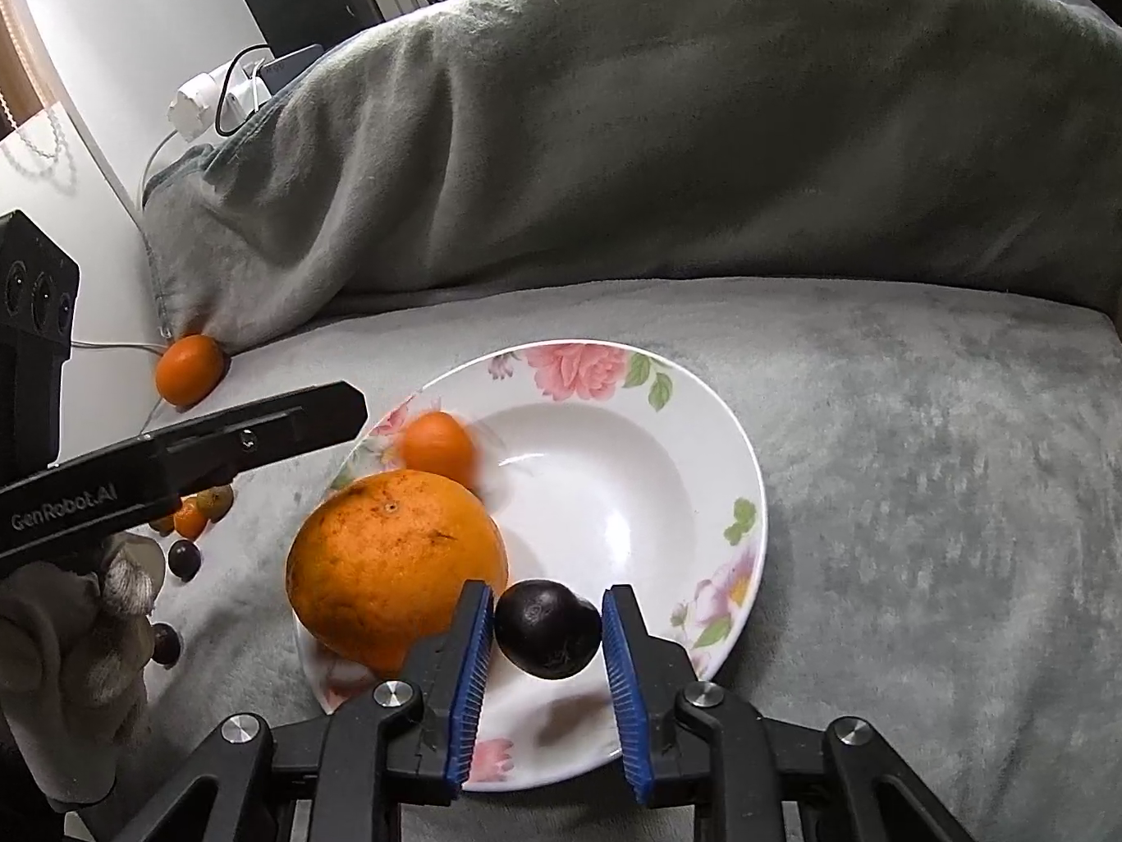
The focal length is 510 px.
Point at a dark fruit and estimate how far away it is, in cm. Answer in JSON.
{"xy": [548, 632], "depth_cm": 11.1}
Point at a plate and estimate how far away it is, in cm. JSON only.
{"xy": [617, 468], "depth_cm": 19.7}
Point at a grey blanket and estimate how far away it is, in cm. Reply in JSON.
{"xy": [895, 620], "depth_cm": 13.0}
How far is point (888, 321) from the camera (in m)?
0.21
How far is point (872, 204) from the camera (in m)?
0.20
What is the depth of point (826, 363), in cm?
20.4
